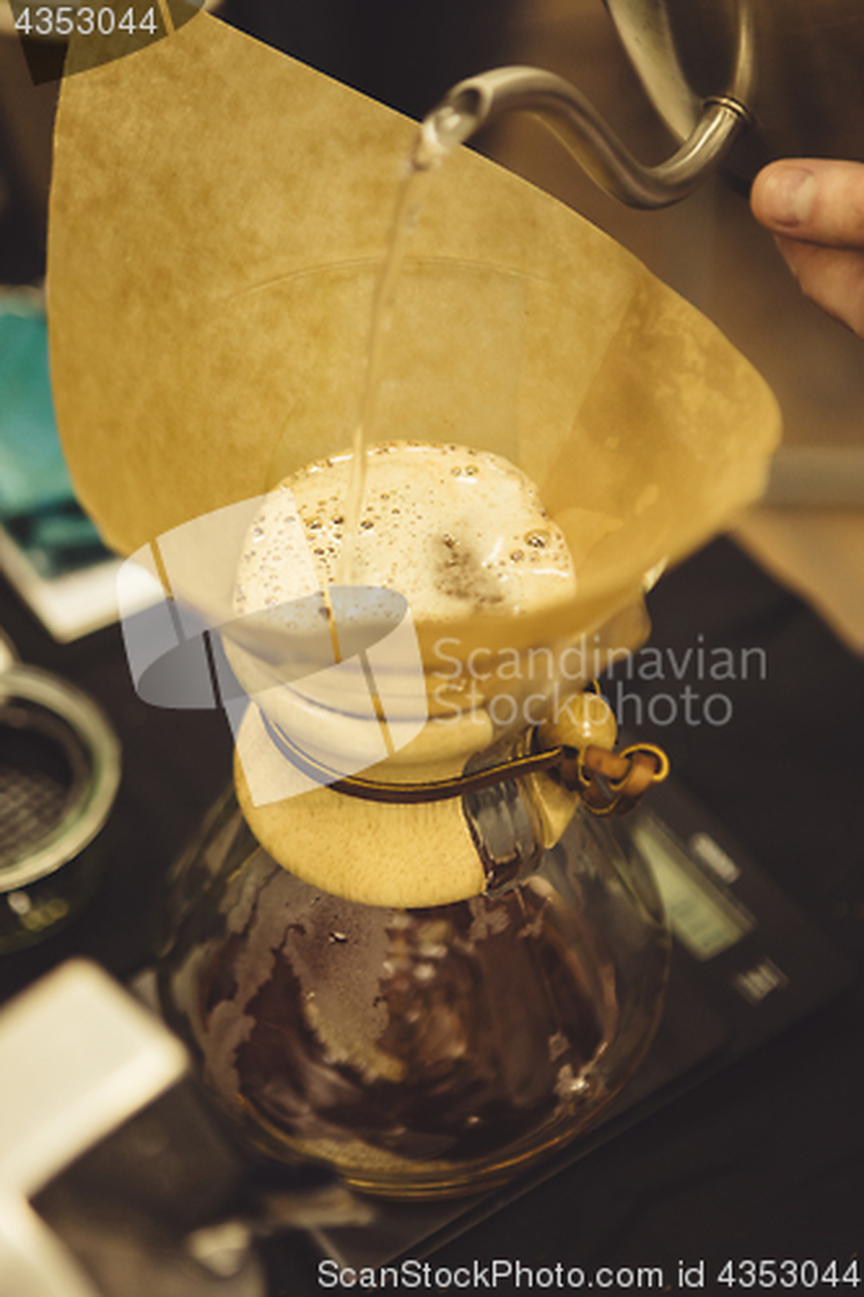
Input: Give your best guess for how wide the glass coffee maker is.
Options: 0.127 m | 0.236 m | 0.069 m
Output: 0.127 m
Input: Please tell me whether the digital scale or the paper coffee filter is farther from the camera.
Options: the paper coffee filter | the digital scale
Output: the digital scale
